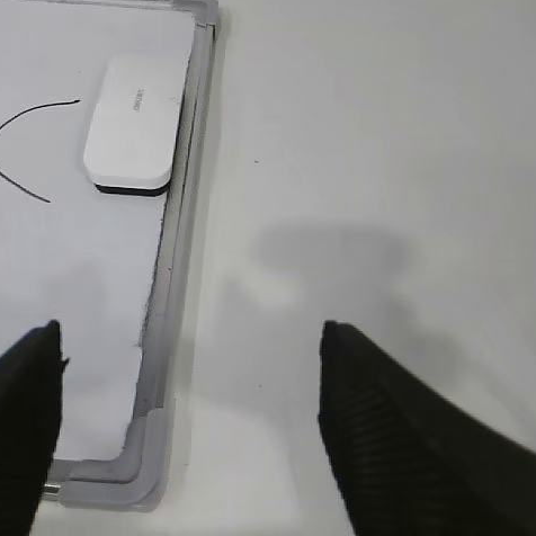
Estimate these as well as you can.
* **width (the white eraser at pixel (135, 122)):** 6 centimeters
* **lens-to-white eraser at pixel (135, 122) distance:** 41 centimeters
